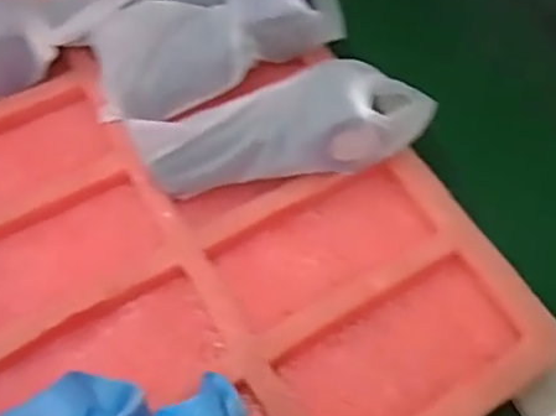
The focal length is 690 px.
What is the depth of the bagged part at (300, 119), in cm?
45.1
